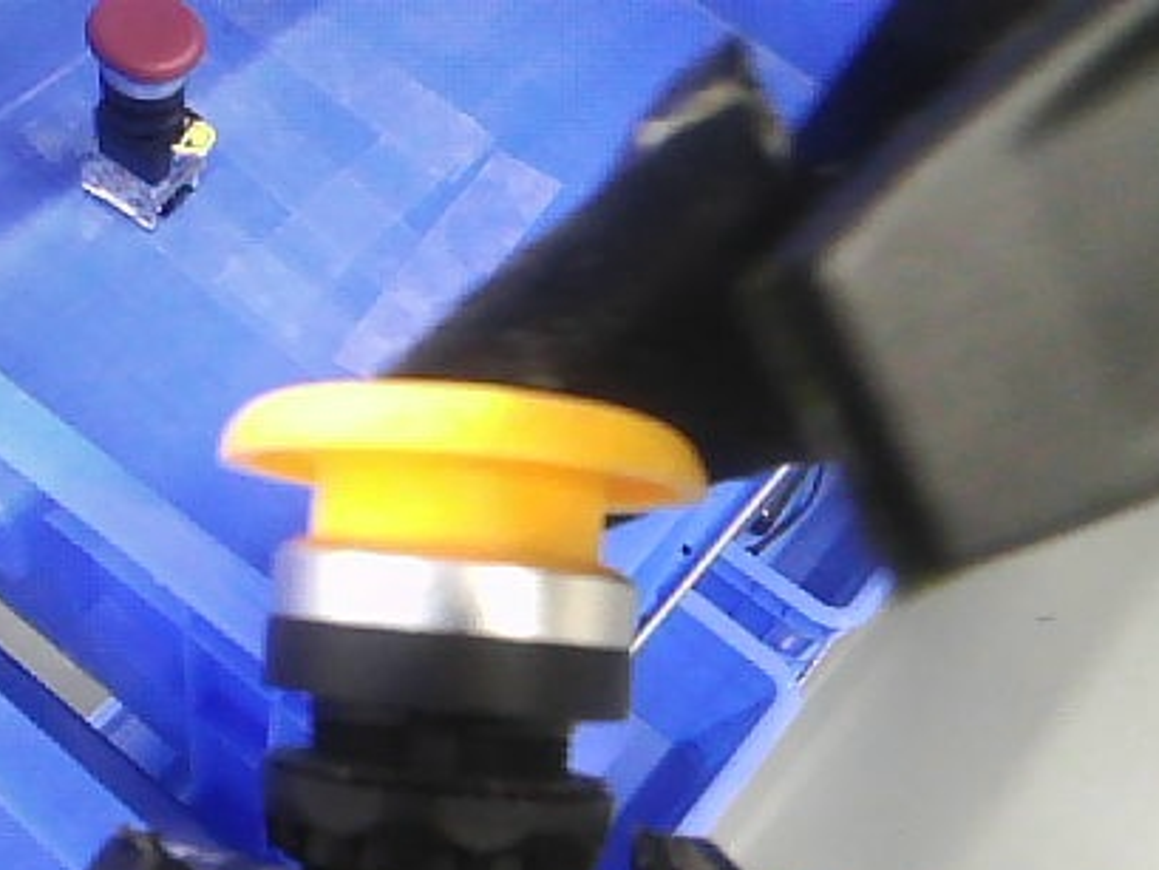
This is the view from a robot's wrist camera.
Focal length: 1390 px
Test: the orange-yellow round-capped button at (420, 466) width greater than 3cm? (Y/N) N
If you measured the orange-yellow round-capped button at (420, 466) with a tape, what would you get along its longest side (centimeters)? 4.0cm
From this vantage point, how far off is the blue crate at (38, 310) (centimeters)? 49.8cm
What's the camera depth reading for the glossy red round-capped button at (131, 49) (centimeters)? 46.3cm
